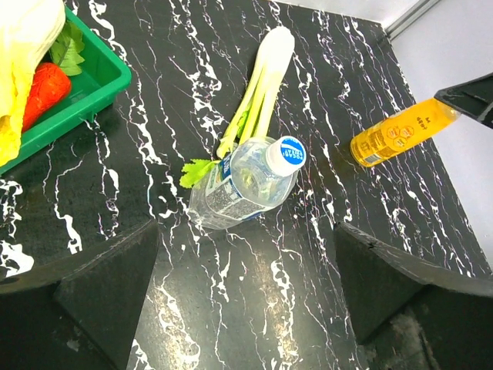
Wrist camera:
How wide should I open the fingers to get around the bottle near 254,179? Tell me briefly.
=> The bottle near 254,179 is approximately 6.5 centimetres in width.
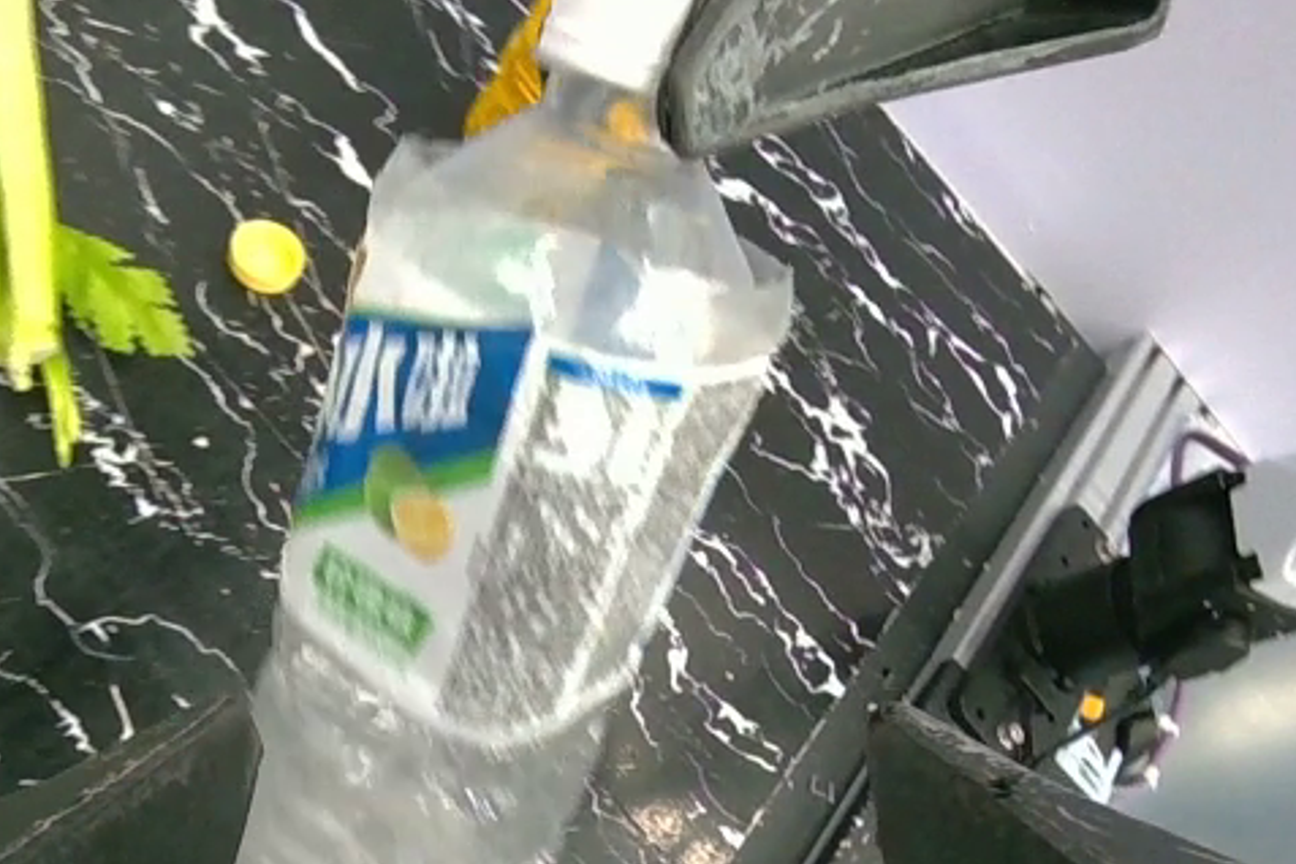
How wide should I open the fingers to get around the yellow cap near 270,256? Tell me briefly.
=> The yellow cap near 270,256 is approximately 3.3 centimetres in width.
